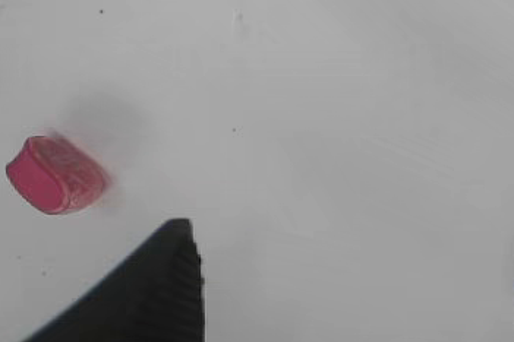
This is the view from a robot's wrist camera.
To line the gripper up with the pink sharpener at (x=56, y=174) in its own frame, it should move 13.1 cm left and 9.6 cm down.
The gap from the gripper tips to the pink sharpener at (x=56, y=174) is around 24.3 cm.
